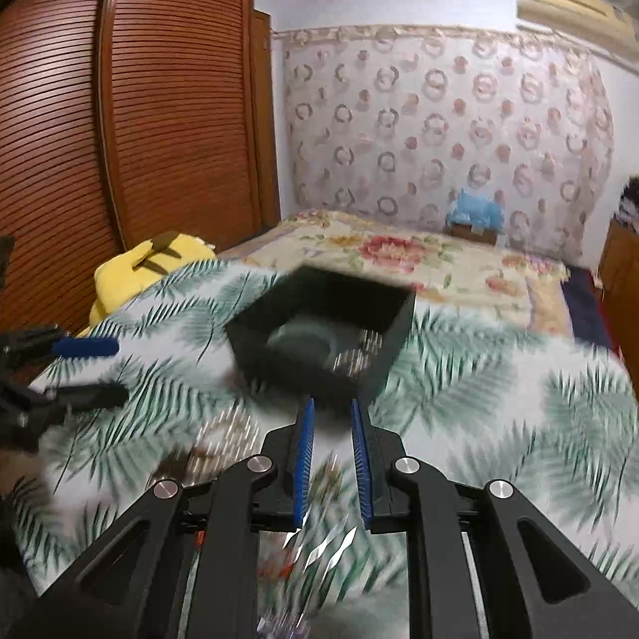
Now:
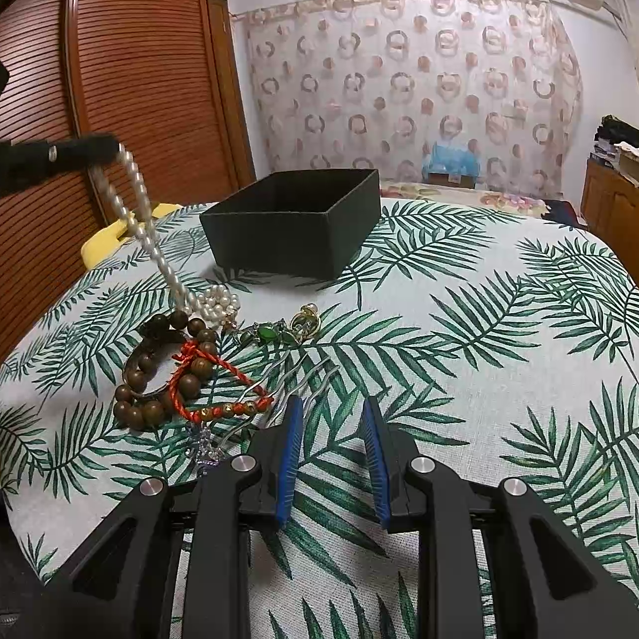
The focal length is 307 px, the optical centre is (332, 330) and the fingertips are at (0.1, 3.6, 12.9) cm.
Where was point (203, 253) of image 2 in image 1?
[222, 346]
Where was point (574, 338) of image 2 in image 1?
[566, 509]
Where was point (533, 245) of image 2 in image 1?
[554, 384]
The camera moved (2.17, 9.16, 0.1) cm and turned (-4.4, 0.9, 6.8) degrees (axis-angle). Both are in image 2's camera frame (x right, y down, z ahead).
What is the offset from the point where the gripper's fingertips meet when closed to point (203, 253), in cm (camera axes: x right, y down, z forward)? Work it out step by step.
Same point in image 1: (222, 346)
Lens distortion: too large to triangulate
Depth ≈ 30.9 cm
Right of the camera ≈ -14.3 cm
Down from the camera ≈ -8.5 cm
Offset = (right, down, depth) − fingertips = (-14.3, -8.5, 30.9) − (0.1, 3.6, 12.9) = (-14.4, -12.1, 18.0) cm
Between the fingers? no
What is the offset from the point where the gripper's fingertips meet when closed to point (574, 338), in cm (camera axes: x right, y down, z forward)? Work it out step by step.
Same point in image 1: (566, 509)
Lens distortion: too large to triangulate
Depth ≈ 15.8 cm
Right of the camera ≈ 16.2 cm
Down from the camera ≈ 0.5 cm
Offset = (right, down, depth) − fingertips = (16.2, 0.5, 15.8) − (0.1, 3.6, 12.9) = (16.1, -3.1, 2.9) cm
Between the fingers? no
